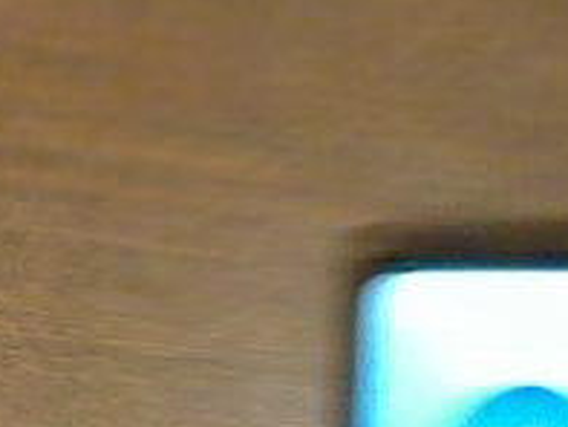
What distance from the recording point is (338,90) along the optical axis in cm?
21.5

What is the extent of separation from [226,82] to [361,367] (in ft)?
0.24

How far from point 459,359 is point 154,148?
8.3 centimetres

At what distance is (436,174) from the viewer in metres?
0.22

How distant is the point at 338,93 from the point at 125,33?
0.05 metres

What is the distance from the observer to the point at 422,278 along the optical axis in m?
0.22

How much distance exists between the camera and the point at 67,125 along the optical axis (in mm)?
203

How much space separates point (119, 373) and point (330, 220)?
0.196 ft

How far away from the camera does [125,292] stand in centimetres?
21.2

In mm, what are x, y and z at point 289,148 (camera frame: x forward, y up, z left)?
(214, 15, -1)

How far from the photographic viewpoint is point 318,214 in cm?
21.9

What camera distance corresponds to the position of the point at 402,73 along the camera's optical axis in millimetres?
217

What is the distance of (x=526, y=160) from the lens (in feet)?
0.74

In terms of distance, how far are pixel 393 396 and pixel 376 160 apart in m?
0.05

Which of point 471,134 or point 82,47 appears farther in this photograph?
point 471,134

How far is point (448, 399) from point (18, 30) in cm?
12.7

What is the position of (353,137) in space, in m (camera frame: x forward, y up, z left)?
(0.217, 0.017, -0.015)

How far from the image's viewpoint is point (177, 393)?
219mm

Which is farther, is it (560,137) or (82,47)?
(560,137)

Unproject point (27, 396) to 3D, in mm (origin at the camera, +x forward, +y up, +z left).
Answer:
(211, -42, 59)
